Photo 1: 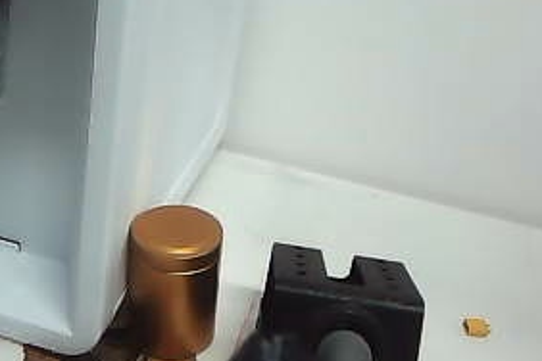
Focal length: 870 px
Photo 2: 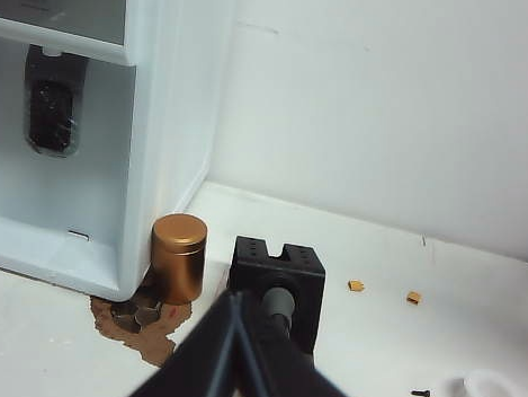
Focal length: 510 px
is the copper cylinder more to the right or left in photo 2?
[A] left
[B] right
[A] left
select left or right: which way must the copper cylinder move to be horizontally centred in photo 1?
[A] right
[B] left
[A] right
